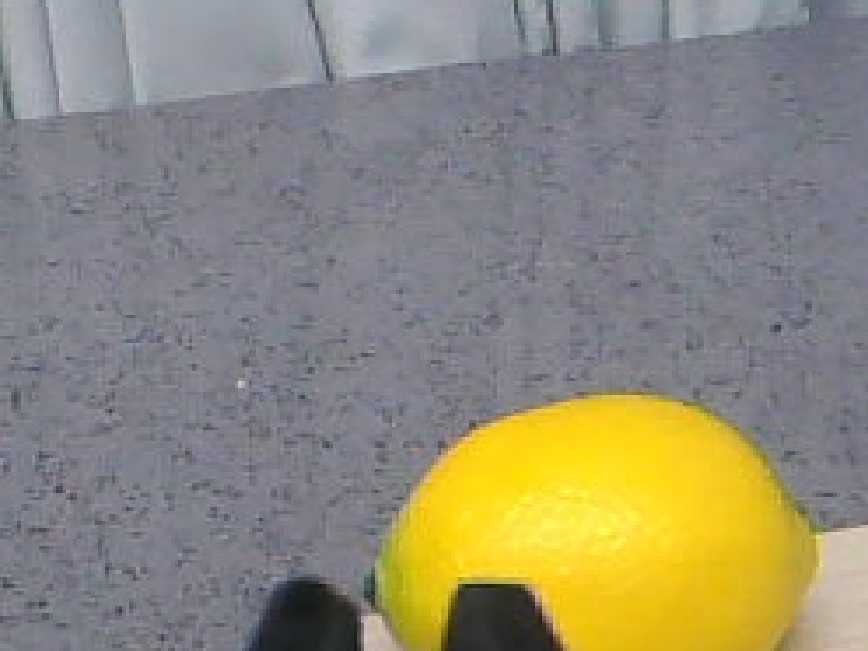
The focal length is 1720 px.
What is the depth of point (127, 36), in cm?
65.8
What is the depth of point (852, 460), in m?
0.470
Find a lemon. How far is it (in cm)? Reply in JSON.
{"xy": [600, 554], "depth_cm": 33.1}
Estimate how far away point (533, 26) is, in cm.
70.0
